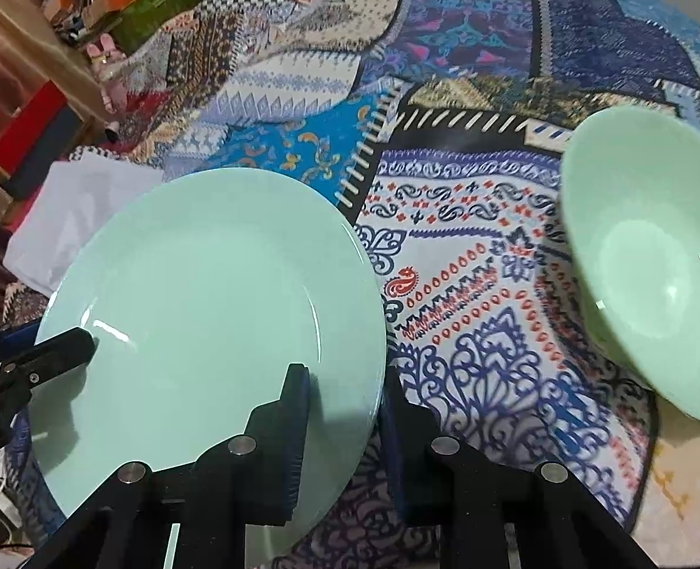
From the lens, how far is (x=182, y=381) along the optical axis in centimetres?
13.6

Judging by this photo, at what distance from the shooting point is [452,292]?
6.10 inches

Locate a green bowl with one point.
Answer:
(675, 277)

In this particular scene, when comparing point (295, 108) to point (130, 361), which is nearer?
point (130, 361)

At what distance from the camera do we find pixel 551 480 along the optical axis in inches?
2.40

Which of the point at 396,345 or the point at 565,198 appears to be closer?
the point at 565,198

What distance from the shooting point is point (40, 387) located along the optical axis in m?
0.132

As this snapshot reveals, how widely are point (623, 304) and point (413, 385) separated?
10.6 centimetres

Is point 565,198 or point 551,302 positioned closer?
point 565,198

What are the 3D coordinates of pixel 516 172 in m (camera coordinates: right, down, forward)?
(0.085, -0.057, 0.165)

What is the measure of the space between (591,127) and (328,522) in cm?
19.8

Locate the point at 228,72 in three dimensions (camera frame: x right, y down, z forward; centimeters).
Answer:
(-25.0, -44.4, 63.4)

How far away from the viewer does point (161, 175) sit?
0.453 meters

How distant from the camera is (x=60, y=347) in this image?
5.15 inches

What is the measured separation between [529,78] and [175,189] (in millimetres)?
354

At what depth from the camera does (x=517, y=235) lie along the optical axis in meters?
0.154

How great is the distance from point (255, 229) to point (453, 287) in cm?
9.1

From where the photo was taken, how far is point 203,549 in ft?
0.149
